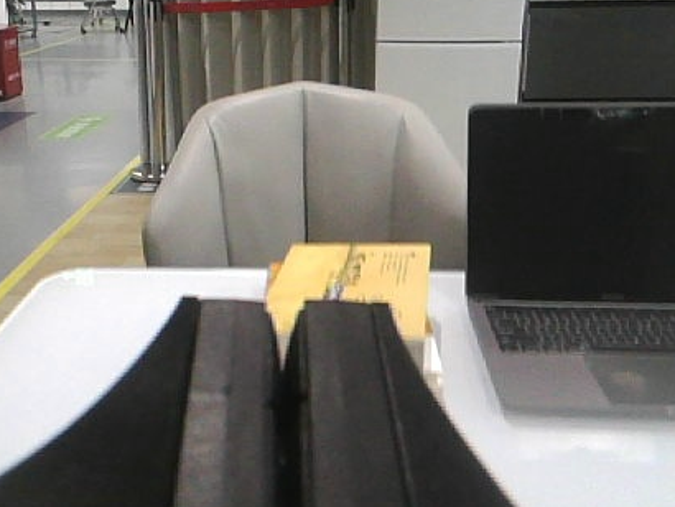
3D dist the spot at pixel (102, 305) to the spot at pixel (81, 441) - 32 inches
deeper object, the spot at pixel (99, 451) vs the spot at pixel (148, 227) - The spot at pixel (148, 227)
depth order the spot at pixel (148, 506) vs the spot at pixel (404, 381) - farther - The spot at pixel (404, 381)
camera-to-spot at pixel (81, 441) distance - 3 inches
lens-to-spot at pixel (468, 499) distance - 3 inches
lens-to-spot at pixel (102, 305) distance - 34 inches
